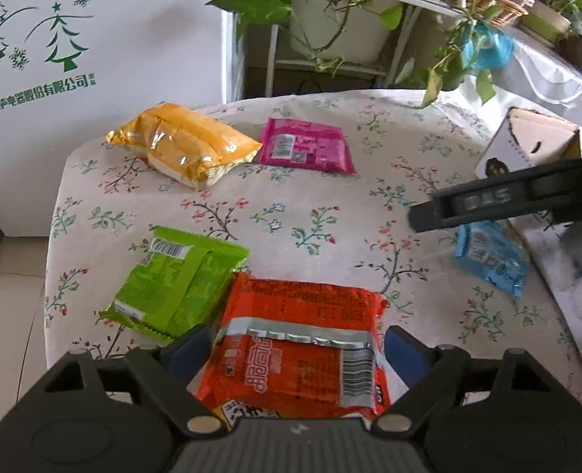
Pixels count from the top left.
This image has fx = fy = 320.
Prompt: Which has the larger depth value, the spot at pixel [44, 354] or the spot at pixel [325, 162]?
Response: the spot at pixel [44, 354]

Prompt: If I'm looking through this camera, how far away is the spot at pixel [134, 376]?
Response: around 7.7 cm

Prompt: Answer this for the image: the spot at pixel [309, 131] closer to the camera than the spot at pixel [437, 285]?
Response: no

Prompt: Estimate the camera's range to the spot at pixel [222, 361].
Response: around 13.8 cm

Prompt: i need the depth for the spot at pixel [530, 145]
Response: around 28.7 cm

